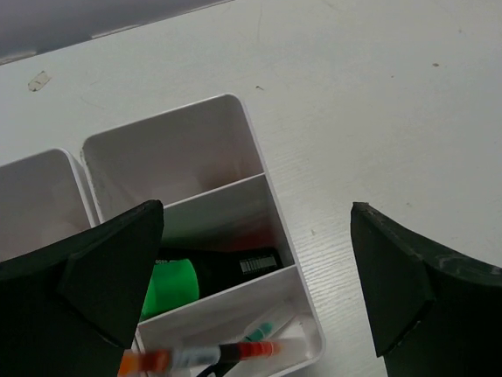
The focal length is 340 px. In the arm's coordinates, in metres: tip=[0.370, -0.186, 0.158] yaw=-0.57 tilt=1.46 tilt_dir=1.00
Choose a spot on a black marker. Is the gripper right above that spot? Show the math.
Black marker: at (230, 263)
Where the gripper would land: (263, 277)
Gap right in the image ≈ -0.022 m
Gap up in the image ≈ 0.006 m
Image right, in the arm's axes = (cos(yaw), sin(yaw)) = (cos(-0.57), sin(-0.57)) = (0.842, -0.540)
Image up, in the arm's axes = (-sin(yaw), cos(yaw)) = (0.540, 0.842)
Move = gap right · image right + gap up · image up = -0.022 · (0.842, -0.540) + 0.006 · (0.540, 0.842) = (-0.015, 0.017) m
Target = tip + move = (0.370, -0.186) + (-0.015, 0.017) = (0.355, -0.169) m
Distance to move = √((-0.015)² + 0.017²) = 0.023 m
Lined up (within 0.02 m)? 0.023 ≥ 0.02, so no
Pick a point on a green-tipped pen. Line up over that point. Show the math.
Green-tipped pen: at (265, 329)
Where the gripper would land: (263, 277)
Gap right in the image ≈ 0.001 m
Gap up in the image ≈ -0.027 m
Image right, in the arm's axes = (cos(yaw), sin(yaw)) = (cos(-0.57), sin(-0.57)) = (0.842, -0.540)
Image up, in the arm's axes = (-sin(yaw), cos(yaw)) = (0.540, 0.842)
Move = gap right · image right + gap up · image up = 0.001 · (0.842, -0.540) + (-0.027) · (0.540, 0.842) = (-0.014, -0.023) m
Target = tip + move = (0.370, -0.186) + (-0.014, -0.023) = (0.356, -0.209) m
Distance to move = √((-0.014)² + (-0.023)²) = 0.027 m
Already lined up (within 0.02 m)? 0.027 ≥ 0.02, so no
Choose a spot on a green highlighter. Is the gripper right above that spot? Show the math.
Green highlighter: at (169, 288)
Where the gripper would land: (263, 277)
Gap right in the image ≈ -0.052 m
Gap up in the image ≈ -0.018 m
Image right, in the arm's axes = (cos(yaw), sin(yaw)) = (cos(-0.57), sin(-0.57)) = (0.842, -0.540)
Image up, in the arm's axes = (-sin(yaw), cos(yaw)) = (0.540, 0.842)
Move = gap right · image right + gap up · image up = -0.052 · (0.842, -0.540) + (-0.018) · (0.540, 0.842) = (-0.054, 0.013) m
Target = tip + move = (0.370, -0.186) + (-0.054, 0.013) = (0.316, -0.173) m
Distance to move = √((-0.054)² + 0.013²) = 0.056 m
Lined up (within 0.02 m)? 0.056 ≥ 0.02, so no
